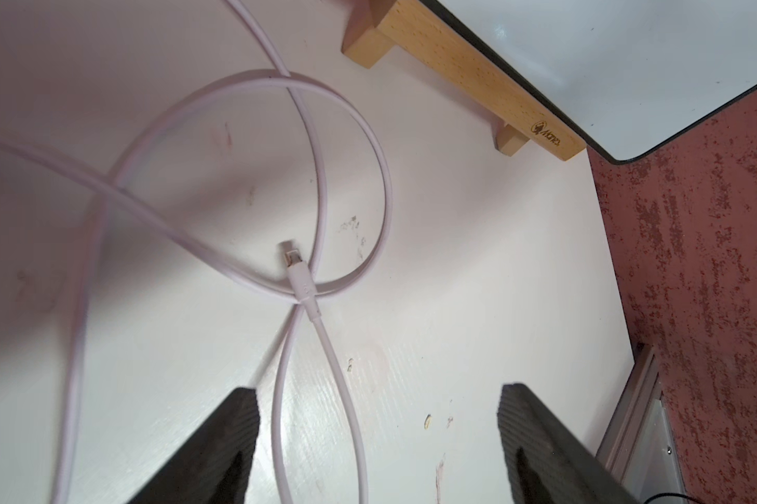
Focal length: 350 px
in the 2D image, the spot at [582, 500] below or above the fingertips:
below
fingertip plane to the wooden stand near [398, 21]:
4.8 inches
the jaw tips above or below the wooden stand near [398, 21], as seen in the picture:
below
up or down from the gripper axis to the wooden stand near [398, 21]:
up
